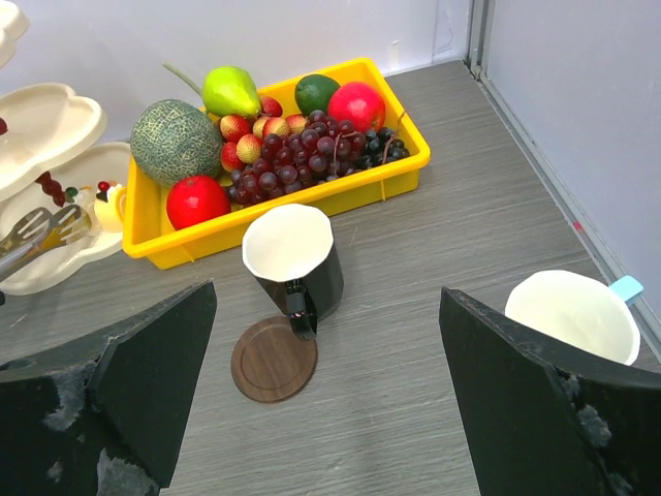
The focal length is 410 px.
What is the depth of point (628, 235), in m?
0.424
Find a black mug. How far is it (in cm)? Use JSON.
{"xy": [287, 247], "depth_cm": 37.1}
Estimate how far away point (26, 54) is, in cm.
59.8
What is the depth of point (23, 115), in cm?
52.5
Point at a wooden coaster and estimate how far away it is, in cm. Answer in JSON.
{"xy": [274, 364], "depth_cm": 40.5}
